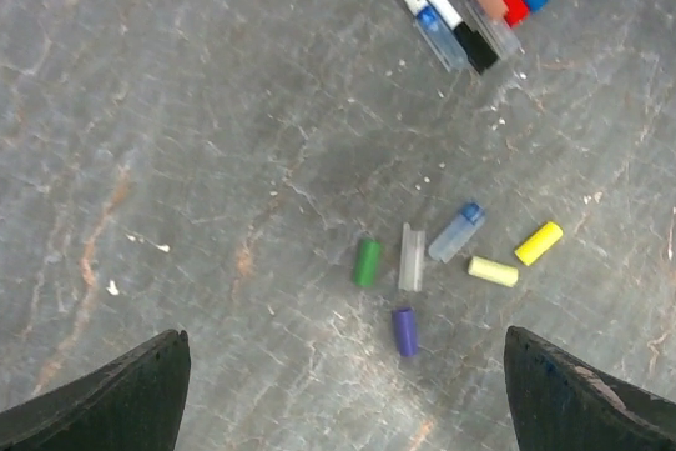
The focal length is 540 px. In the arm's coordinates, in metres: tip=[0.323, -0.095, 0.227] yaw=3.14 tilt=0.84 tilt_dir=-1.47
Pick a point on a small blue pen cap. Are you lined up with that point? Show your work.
Small blue pen cap: pixel (403, 316)
Where the gripper would land, going straight down: (382, 284)
Error right in the image ≈ 0.014 m
Error up in the image ≈ -0.020 m
Image right, in the arm's axes = (cos(yaw), sin(yaw)) = (cos(3.14), sin(3.14)) = (-1.000, 0.002)
Image up, in the arm's axes = (-sin(yaw), cos(yaw)) = (-0.002, -1.000)
Move = error right × image right + error up × image up = 0.014 × (-1.000, 0.002) + (-0.020) × (-0.002, -1.000) = (-0.014, 0.020) m
Target = tip + move = (0.323, -0.095) + (-0.014, 0.020) = (0.309, -0.075) m
Distance to move = √((-0.014)² + 0.020²) = 0.024 m
Lined up (within 0.02 m)? 0.024 ≥ 0.02, so no
